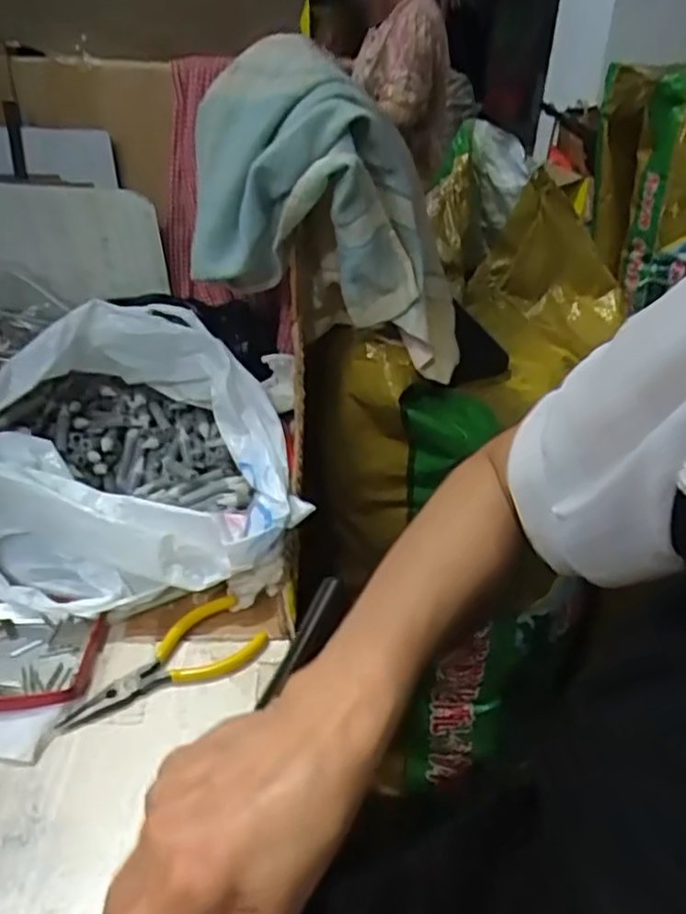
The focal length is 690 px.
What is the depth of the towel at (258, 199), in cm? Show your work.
Edges: (258, 41), (446, 383)
True size across the view: about 27.2 cm
Size in the image = sqrt((446 - 258)^2 + (383 - 41)^2) = 390 px
Depth = focal length * true size / size in the image = 690 * 27.2 / 390 = 48.1 cm
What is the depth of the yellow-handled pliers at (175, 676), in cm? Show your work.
Edges: (55, 732), (235, 604)
True size across the view: about 13.6 cm
Size in the image = sqrt((235 - 55)^2 + (732 - 604)^2) = 221 px
Depth = focal length * true size / size in the image = 690 * 13.6 / 221 = 42.5 cm
